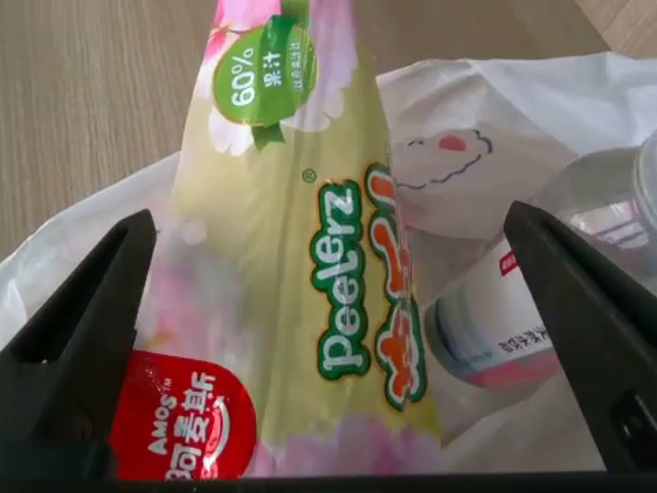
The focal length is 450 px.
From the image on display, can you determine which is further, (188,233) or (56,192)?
(56,192)

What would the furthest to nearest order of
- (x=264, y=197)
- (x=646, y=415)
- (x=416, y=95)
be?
(x=416, y=95) → (x=264, y=197) → (x=646, y=415)

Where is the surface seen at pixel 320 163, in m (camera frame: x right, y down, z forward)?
(-0.003, -0.026, 0.141)

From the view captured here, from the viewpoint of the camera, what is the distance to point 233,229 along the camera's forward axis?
134 mm

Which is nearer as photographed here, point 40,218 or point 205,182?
point 205,182

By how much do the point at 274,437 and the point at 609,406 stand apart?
0.08 metres

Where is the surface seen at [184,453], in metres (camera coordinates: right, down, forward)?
(-0.039, 0.056, 0.118)

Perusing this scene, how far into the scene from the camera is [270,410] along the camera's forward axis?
0.12m

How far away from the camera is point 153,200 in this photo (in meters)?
0.20

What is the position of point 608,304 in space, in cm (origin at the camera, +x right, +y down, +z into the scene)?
(5.1, 1.1, 8.5)

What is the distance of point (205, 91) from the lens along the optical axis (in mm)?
148

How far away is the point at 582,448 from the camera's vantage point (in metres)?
0.25

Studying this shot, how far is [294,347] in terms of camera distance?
127 millimetres

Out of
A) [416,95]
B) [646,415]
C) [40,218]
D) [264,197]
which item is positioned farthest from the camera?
[40,218]

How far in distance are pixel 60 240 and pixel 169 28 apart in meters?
0.23

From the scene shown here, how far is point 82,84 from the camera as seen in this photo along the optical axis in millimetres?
321

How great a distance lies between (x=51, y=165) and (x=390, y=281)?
269 millimetres

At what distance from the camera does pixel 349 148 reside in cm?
14.6

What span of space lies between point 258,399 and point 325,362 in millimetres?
21

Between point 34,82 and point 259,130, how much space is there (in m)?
0.28

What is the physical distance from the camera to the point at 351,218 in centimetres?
14.0

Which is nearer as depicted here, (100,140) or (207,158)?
(207,158)

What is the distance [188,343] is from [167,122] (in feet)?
0.76
